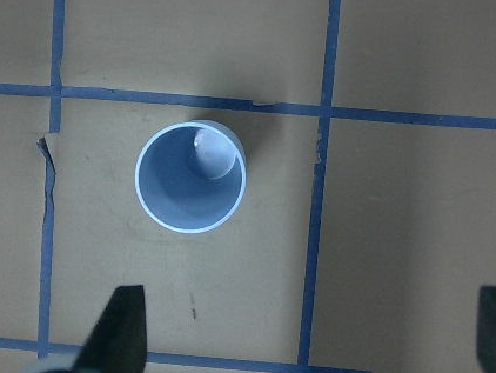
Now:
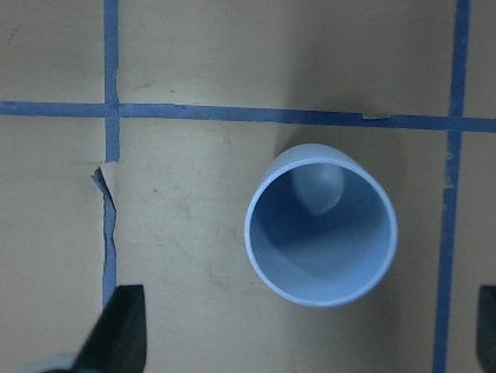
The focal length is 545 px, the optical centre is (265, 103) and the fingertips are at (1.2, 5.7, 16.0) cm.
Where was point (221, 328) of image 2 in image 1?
[135, 271]
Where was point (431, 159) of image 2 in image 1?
[305, 139]
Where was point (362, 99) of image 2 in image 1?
[253, 89]
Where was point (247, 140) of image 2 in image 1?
[162, 119]
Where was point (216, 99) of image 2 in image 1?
[139, 85]
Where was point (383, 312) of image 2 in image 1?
[266, 260]
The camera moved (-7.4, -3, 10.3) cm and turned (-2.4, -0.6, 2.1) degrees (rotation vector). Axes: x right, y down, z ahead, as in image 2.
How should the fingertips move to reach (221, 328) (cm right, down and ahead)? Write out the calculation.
Match in image 1: (135, 271)
Lens distortion: small
Without the rotation = (135, 271) rotated by (2.4, 0.6, -2.1) degrees = (148, 250)
Shift in y = 250 - 328 = -78 px
Pixels from centre = 250 - 103 = 147 px
Depth = (focal length · move down - pixels from centre · move ahead) / shift = (545 · (-3) - 147 · 10.3) / (-78) = (-1635 - 1514.1) / (-78) = -3149.1 / (-78) = 40.4 cm
Right of the camera = (x - centre x) · depth / focal length = (221 - 265) · 40.4 / 545 = -3.3 cm
Down from the camera = (y - centre y) · depth / focal length = (328 - 103) · 40.4 / 545 = 16.7 cm
From the fingertips = (right, down, depth) - fingertips = (-3.3, 16.7, 40.4) - (1.2, 5.7, 16.0) = (-4.5, 11.0, 24.4) cm
Is that point where the fingertips would close? no
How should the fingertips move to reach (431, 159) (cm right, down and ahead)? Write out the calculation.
Match in image 1: (305, 139)
Lens distortion: small
Without the rotation = (305, 139) rotated by (2.4, 0.6, -2.1) degrees = (312, 115)
Shift in x = 312 - 431 = -119 px
Pixels from centre = 312 - 265 = 47 px
Depth = (focal length · move right - pixels from centre · move ahead) / shift = (545 · (-7.4) - 47 · 10.3) / (-119) = (-4033 - 484.1) / (-119) = -4517.1 / (-119) = 38.0 cm
Right of the camera = (x - centre x) · depth / focal length = (431 - 265) · 38.0 / 545 = 11.6 cm
Down from the camera = (y - centre y) · depth / focal length = (159 - 103) · 38.0 / 545 = 3.9 cm
From the fingertips = (right, down, depth) - fingertips = (11.6, 3.9, 38.0) - (1.2, 5.7, 16.0) = (10.4, -1.8, 22.0) cm
Is that point where the fingertips would close? no
